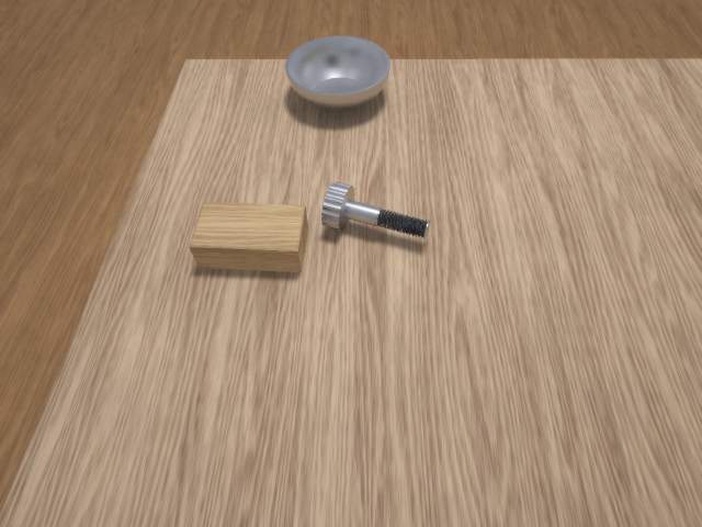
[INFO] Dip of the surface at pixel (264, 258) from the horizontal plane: 90°
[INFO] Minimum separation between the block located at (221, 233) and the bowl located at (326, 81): 13 centimetres
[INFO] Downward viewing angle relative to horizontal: 54°
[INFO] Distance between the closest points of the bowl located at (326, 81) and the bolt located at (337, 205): 11 centimetres
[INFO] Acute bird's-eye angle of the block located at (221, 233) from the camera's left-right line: 4°
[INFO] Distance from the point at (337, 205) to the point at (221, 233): 9 centimetres
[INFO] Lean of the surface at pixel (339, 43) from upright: 14°
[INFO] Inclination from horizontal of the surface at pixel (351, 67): 44°
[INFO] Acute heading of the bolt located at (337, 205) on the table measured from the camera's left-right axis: 20°
